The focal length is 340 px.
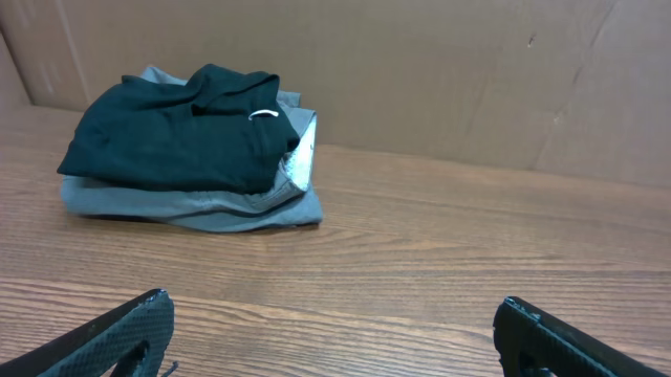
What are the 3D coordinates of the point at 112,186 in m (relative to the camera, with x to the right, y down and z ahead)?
(-0.223, -0.002, 0.336)

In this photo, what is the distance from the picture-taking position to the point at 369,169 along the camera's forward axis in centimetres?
55.3

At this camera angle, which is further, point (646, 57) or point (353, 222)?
point (646, 57)

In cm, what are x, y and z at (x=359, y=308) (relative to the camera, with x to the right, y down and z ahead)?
(2.0, 10.8, 30.8)

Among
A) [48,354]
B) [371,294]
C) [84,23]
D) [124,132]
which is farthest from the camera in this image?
[84,23]

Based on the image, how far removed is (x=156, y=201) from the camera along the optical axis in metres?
0.342

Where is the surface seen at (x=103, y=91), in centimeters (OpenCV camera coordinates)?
(-39.9, -16.7, 57.6)

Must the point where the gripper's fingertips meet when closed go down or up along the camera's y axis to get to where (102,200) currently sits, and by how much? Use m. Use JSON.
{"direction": "up", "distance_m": 0.022}

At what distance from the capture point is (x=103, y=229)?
0.352 meters

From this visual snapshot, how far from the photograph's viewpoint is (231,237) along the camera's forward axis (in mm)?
368

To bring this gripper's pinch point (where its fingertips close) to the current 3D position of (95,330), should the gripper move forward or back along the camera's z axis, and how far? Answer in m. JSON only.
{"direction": "back", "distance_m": 0.027}

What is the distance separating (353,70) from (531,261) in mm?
372

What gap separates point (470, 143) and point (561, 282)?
0.300 m

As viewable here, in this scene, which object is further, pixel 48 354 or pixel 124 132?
pixel 124 132

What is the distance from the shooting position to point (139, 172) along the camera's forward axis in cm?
32.6

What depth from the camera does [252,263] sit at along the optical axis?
0.338 meters

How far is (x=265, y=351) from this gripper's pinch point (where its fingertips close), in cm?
19.6

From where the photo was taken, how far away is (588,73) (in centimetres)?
54.2

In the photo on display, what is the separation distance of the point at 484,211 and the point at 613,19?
1.141 feet

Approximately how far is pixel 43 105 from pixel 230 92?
421 millimetres

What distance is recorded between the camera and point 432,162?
60.5 cm

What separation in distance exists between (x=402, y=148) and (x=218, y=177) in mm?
372

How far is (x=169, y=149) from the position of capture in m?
0.343

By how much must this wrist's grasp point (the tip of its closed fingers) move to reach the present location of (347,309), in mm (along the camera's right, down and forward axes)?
(11, 74, 210)

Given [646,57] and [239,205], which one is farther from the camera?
[646,57]

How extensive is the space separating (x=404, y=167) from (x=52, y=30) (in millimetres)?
596

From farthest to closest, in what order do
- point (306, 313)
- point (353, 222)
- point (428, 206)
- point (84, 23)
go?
point (84, 23) → point (428, 206) → point (353, 222) → point (306, 313)
